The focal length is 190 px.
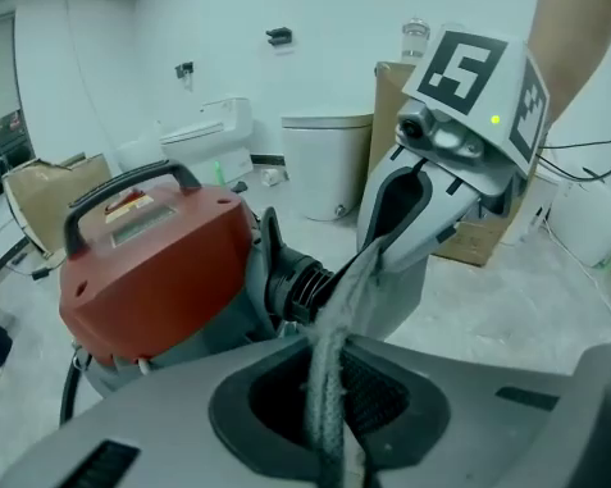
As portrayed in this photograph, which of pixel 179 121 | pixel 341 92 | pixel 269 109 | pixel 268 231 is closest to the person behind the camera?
pixel 268 231

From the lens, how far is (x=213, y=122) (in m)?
1.214

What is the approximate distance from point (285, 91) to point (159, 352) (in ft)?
5.899

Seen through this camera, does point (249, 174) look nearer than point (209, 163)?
No

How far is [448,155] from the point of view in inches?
4.00

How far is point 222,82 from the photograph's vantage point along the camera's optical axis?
1.432 m

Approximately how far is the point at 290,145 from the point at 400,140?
2.226ft

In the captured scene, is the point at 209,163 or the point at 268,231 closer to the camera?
the point at 268,231

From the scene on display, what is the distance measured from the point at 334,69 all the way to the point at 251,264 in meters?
1.617

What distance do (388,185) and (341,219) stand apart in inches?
31.80

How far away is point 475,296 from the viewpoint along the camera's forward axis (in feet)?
1.748

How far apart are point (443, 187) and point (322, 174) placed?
706 mm

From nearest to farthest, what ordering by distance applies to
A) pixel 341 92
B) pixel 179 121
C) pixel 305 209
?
pixel 305 209, pixel 341 92, pixel 179 121

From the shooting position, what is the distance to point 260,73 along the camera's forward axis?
1289 mm

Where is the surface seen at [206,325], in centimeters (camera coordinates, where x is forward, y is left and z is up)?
(13.0, 7.3, -6.0)

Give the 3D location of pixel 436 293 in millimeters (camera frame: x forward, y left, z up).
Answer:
(570, -446, -175)

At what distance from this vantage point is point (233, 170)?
152.3cm

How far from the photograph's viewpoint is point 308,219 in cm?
97.4

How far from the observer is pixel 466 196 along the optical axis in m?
0.098

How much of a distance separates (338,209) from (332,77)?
1093 millimetres

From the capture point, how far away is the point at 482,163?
8.6 cm

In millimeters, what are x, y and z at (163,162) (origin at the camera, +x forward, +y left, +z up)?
(165, 145, 82)

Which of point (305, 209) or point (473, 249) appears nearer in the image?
point (473, 249)
